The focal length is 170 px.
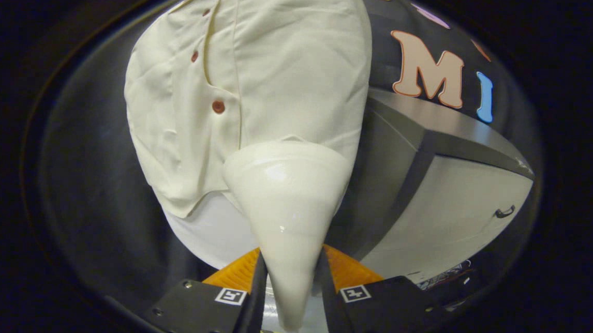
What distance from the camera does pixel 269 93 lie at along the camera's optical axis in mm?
133

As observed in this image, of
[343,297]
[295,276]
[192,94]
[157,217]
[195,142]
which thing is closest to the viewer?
[343,297]

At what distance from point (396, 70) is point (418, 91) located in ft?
0.35

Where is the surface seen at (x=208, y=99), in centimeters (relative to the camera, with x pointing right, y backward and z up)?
(-8.8, -13.7, 8.0)

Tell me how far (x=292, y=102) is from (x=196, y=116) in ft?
0.33

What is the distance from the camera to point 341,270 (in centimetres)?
8.6

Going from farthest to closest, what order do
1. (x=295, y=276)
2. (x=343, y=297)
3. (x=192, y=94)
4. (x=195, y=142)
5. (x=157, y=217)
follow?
(x=157, y=217) → (x=195, y=142) → (x=192, y=94) → (x=295, y=276) → (x=343, y=297)

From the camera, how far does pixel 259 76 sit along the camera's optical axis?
0.12 meters

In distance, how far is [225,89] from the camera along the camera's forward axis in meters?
0.13

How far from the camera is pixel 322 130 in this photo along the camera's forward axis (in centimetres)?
14.3

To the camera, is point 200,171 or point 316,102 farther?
point 200,171

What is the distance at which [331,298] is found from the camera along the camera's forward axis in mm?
57

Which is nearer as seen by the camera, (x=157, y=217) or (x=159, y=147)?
(x=159, y=147)

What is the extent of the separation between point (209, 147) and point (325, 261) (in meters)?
0.17

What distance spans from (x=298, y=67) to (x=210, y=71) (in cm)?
8.8

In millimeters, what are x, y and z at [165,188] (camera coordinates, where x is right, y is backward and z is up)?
(-204, -198, -35)

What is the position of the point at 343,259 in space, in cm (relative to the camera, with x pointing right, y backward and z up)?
(3.5, -10.2, -7.9)

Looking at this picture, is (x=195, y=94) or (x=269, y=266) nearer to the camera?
(x=269, y=266)

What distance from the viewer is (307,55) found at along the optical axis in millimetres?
112

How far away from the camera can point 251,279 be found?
0.254ft

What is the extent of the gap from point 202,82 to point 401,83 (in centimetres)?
51.8

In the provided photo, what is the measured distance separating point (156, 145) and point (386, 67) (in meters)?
0.58

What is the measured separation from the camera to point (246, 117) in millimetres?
144
